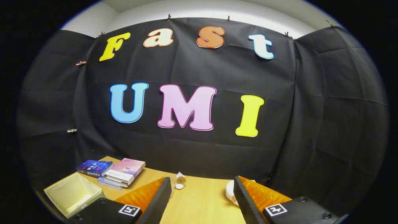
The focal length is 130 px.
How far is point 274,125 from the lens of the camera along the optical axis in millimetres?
800

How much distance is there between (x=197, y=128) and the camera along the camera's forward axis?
80.8 cm

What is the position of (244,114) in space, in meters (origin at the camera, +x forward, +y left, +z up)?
(0.804, -0.294, -0.011)

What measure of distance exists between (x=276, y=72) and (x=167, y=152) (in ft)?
3.33

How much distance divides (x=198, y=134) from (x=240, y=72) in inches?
21.26

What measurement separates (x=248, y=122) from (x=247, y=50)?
0.59 meters

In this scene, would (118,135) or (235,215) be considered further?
(118,135)

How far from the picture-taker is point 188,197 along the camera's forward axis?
494 millimetres

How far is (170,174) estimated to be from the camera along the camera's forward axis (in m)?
0.69

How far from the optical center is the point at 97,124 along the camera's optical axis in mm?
840

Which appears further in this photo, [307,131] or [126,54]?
[126,54]

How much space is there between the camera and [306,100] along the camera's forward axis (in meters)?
0.70

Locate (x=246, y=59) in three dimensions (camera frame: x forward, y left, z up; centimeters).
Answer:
(79.9, -32.2, 43.8)

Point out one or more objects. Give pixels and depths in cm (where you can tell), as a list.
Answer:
- light wooden table [201, 217]: 34.8 cm
- blue packet [94, 166]

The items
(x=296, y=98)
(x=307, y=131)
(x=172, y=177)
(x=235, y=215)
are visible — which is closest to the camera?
(x=235, y=215)

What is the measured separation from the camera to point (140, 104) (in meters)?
0.82

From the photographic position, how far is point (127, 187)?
0.51m

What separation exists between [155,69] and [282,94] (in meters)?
0.91
